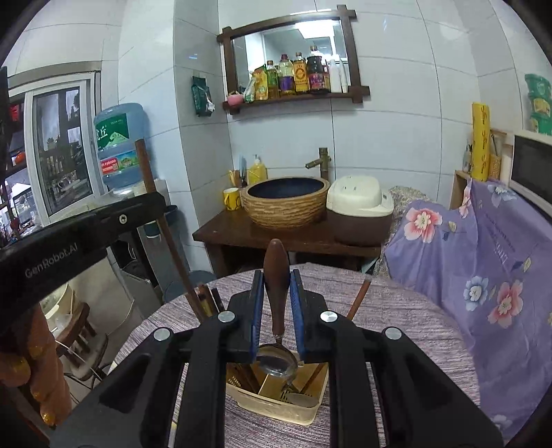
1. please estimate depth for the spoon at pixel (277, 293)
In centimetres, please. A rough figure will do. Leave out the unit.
12
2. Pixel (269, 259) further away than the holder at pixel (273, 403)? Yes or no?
No
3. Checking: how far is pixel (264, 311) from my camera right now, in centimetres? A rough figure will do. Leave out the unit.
47
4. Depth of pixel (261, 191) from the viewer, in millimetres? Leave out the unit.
1008
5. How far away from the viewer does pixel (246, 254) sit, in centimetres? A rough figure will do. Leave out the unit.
111
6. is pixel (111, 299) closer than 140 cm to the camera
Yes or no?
Yes
